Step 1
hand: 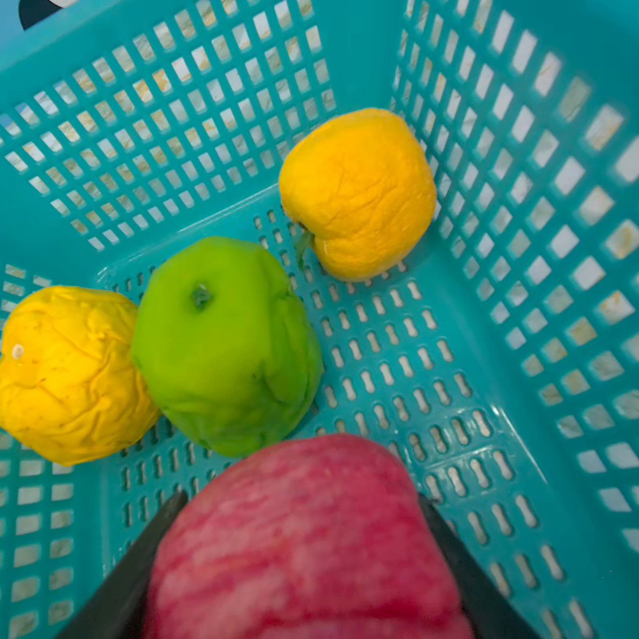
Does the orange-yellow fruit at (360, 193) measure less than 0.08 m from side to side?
Yes
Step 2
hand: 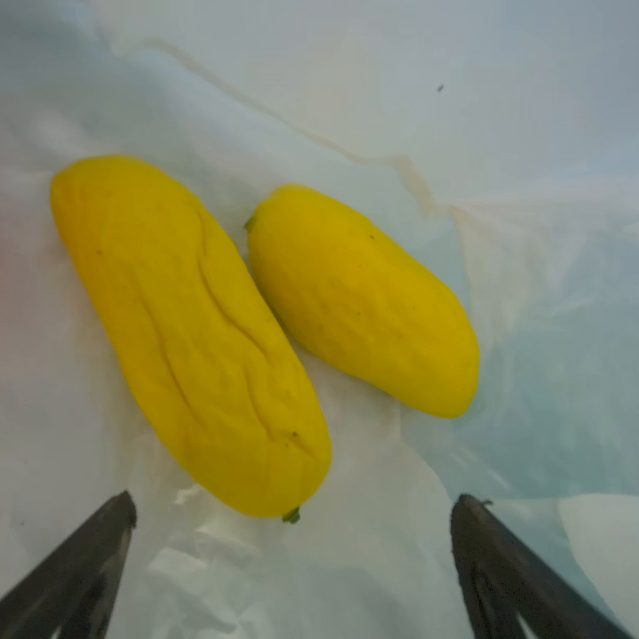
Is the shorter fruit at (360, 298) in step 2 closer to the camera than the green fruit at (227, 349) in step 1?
No
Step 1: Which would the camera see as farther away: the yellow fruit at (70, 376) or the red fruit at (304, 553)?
The yellow fruit
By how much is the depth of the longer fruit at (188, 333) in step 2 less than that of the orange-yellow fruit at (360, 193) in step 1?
0.024 m
